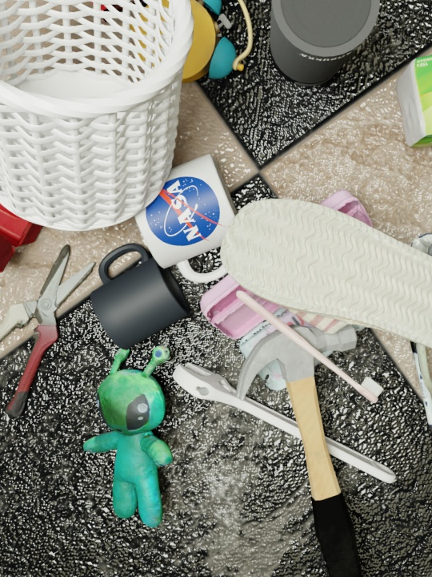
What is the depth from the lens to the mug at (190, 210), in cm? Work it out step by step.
Edge pixels: (206, 154), (205, 282)
Actual size across the line of sight ≈ 13.2 cm
Size in the image = √((206 - 205)² + (282 - 154)²) = 128 px
Focal length ≈ 730 px
Distance from the camera = focal length · actual size / size in the image = 730 · 13.2 / 128 = 75.3 cm
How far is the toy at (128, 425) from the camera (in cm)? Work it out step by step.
Edge pixels: (122, 348), (128, 518)
Actual size across the line of sight ≈ 18.2 cm
Size in the image = √((128 - 122)² + (518 - 348)²) = 170 px
Distance from the camera = focal length · actual size / size in the image = 730 · 18.2 / 170 = 78.2 cm
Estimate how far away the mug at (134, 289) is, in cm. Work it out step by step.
Edge pixels: (111, 251), (156, 333)
Actual size across the line of sight ≈ 9.9 cm
Size in the image = √((156 - 111)² + (333 - 251)²) = 94 px
Distance from the camera = focal length · actual size / size in the image = 730 · 9.9 / 94 = 76.9 cm
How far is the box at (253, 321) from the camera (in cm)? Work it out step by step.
Edge pixels: (362, 205), (363, 395)
Actual size across the line of sight ≈ 20.5 cm
Size in the image = √((363 - 362)² + (395 - 205)²) = 190 px
Distance from the camera = focal length · actual size / size in the image = 730 · 20.5 / 190 = 78.8 cm
